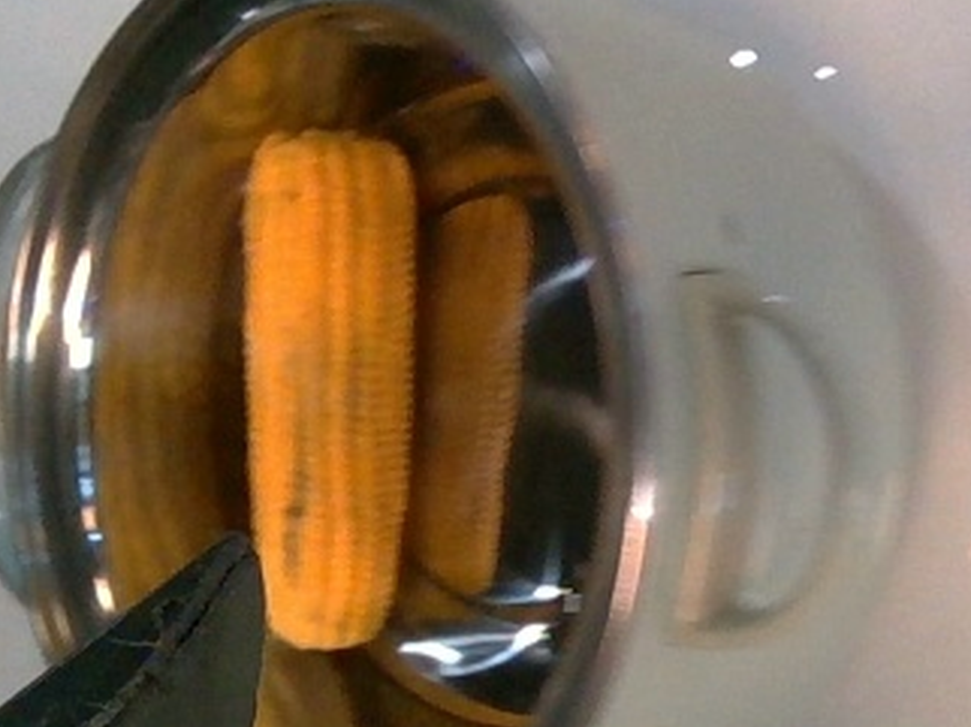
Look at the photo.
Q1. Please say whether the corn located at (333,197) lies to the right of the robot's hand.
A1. no

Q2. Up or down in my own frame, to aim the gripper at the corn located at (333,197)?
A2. down

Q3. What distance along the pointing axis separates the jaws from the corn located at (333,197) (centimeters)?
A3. 23.3 cm

